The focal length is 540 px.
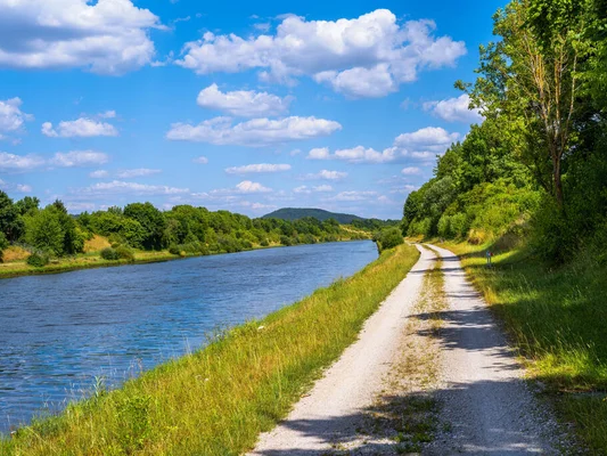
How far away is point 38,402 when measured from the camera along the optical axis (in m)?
15.9

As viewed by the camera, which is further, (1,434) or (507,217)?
(507,217)

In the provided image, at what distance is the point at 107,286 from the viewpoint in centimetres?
5346

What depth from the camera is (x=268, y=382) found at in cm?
1011

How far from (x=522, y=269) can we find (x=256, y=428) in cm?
2023

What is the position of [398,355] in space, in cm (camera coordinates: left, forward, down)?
(-208, 1180, 280)

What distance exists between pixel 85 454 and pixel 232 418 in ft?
7.12

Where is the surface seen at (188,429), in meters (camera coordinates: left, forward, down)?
(1.67, 7.77, 2.91)

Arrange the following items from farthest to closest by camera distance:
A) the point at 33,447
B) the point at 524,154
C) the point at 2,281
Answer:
1. the point at 2,281
2. the point at 524,154
3. the point at 33,447

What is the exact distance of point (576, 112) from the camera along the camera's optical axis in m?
24.8

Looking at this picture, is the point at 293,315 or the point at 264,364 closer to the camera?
the point at 264,364

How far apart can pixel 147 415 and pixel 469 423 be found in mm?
4721

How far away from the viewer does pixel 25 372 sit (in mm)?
19652

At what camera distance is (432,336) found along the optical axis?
13.4 metres

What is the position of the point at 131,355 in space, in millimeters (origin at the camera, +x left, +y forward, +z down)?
(6795, 21179, 5020)

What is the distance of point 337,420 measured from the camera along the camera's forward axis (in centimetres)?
784

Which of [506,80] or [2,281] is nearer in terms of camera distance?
[506,80]

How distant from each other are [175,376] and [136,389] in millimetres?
936

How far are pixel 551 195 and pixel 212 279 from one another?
127 ft

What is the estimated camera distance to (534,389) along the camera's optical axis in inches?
331

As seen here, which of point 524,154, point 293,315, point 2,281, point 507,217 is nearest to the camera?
point 293,315

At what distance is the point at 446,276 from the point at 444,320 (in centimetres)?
1376

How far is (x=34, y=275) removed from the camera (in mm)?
77668
